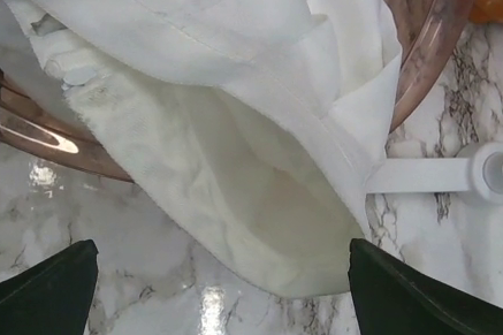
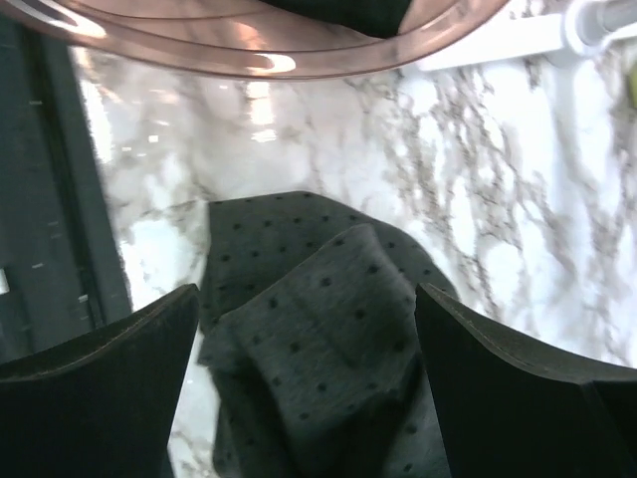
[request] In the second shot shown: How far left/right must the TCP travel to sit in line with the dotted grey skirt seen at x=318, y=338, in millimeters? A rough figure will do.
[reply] 5 millimetres right
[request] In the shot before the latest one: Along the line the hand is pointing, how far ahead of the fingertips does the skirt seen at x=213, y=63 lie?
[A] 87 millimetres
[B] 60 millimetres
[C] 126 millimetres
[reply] [B]
